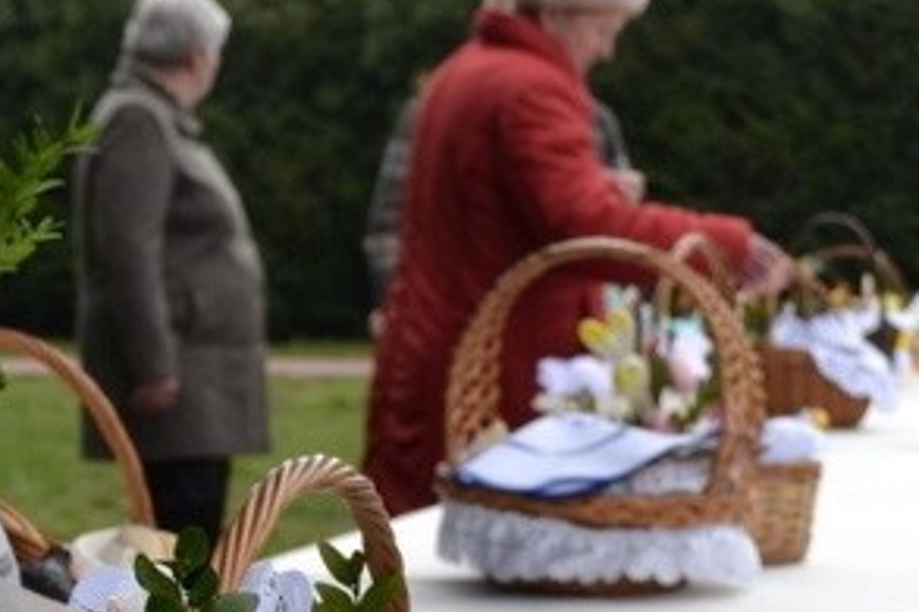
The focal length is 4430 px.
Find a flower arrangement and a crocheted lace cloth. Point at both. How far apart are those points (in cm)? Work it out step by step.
Flower arrangement: at (635, 365), depth ≈ 344.3 cm
Crocheted lace cloth: at (600, 544), depth ≈ 336.6 cm
Gap across the image ≈ 14.6 cm
Depth gap = 344.3 - 336.6 = 7.7 cm
Distance = sqrt(gap across the image^2 + depth gap^2) = sqrt(14.6^2 + 7.7^2) = 16.5 cm
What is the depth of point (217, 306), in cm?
497.8
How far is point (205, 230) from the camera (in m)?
4.99
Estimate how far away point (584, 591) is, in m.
3.42
